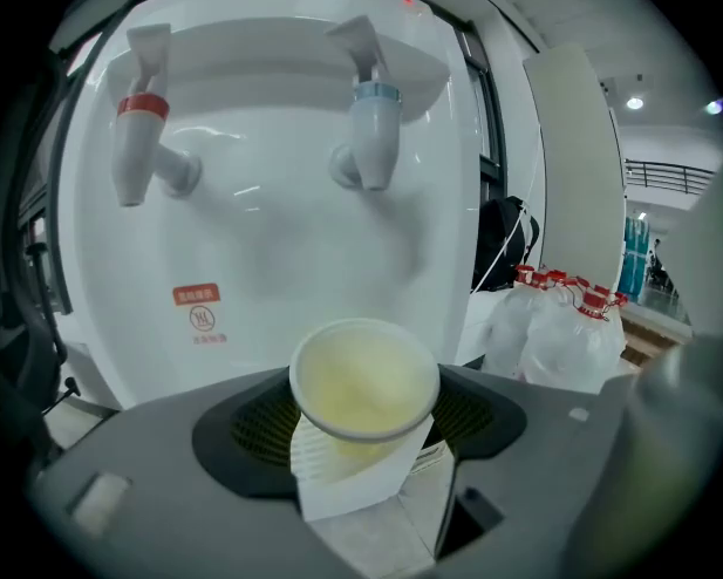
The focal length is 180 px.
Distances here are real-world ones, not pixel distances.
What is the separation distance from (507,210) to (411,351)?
2.567 ft

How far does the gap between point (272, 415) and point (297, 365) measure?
0.098 feet

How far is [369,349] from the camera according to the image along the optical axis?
0.354 ft

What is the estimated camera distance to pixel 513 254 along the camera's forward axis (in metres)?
0.545

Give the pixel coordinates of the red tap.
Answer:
(138, 140)

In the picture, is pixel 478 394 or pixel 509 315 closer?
pixel 478 394

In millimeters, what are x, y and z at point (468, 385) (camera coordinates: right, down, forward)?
(52, 47, 72)

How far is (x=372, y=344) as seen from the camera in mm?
108

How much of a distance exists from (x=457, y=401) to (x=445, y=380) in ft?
0.043

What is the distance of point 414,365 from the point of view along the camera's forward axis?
10.0cm

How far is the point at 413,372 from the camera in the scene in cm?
9.8

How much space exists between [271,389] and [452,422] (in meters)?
0.098

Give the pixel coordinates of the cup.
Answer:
(363, 392)

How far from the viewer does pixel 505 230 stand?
0.541 m

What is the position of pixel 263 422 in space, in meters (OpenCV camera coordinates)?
(-0.047, 0.064, 0.067)

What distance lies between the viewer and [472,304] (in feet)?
2.075

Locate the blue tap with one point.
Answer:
[370, 124]

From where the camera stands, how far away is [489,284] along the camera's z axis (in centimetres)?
65.5
